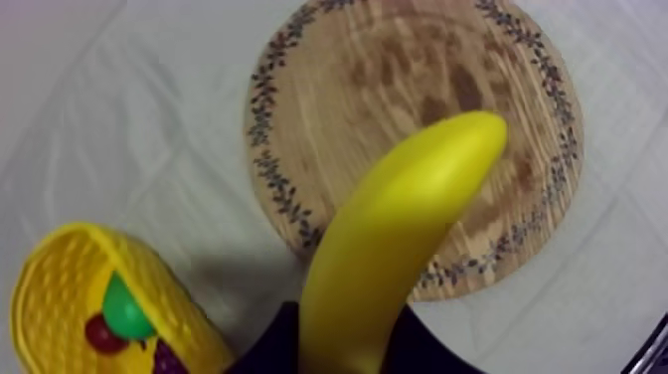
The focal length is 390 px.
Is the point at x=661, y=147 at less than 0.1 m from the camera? no
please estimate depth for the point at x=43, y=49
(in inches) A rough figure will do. 16 in
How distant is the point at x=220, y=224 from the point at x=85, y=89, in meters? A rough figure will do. 0.26 m
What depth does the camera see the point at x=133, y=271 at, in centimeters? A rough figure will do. 26 cm
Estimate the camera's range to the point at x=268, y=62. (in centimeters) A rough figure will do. 35 cm
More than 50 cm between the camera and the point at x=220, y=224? no
